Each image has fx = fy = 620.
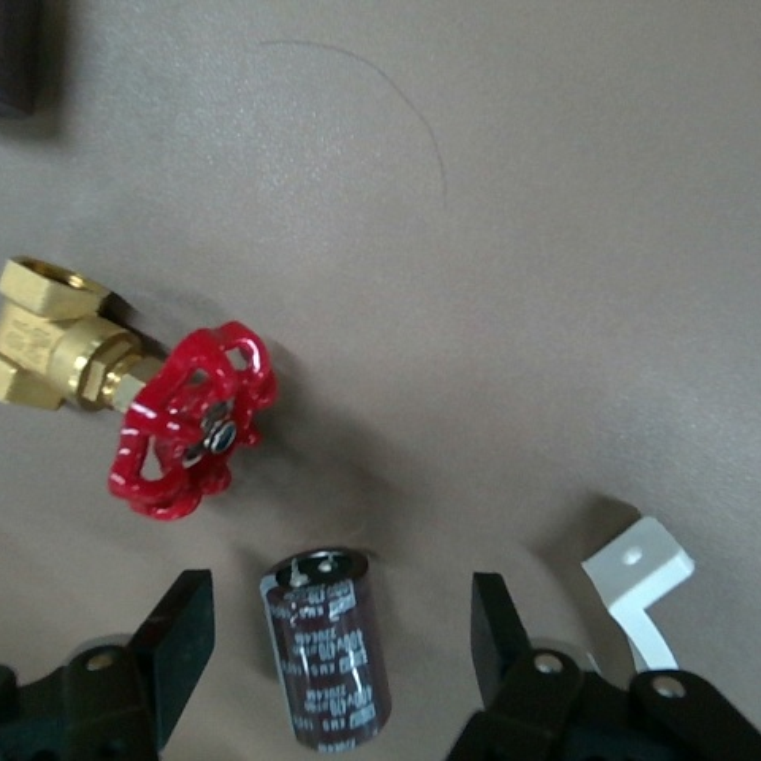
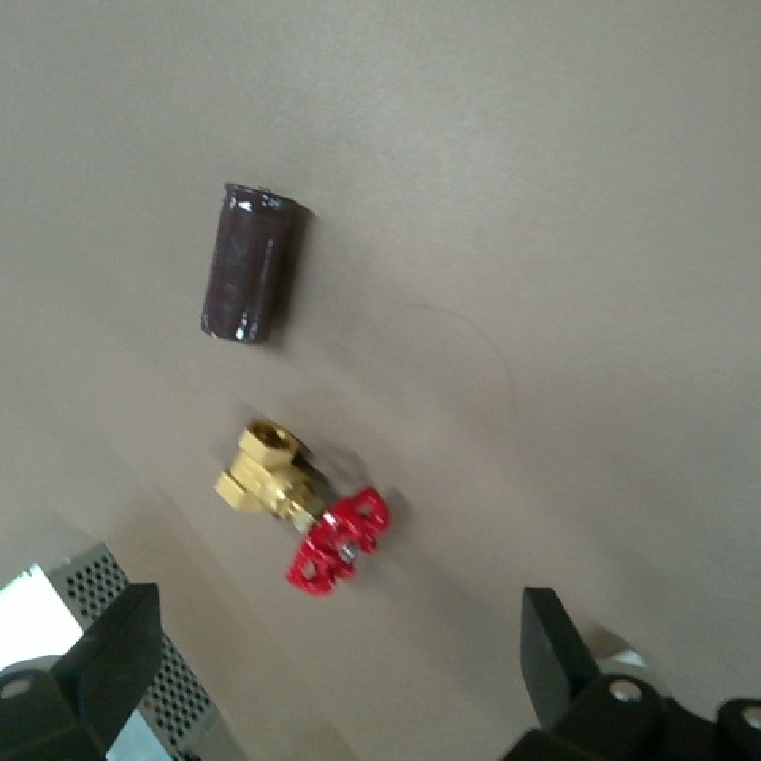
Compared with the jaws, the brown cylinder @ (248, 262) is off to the left.
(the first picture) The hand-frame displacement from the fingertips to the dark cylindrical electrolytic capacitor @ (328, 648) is 3 mm left, 4 mm down and 8 mm back.
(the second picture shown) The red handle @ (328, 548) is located 71 mm from the end effector's fingertips.
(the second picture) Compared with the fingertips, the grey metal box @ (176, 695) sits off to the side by 92 mm left.
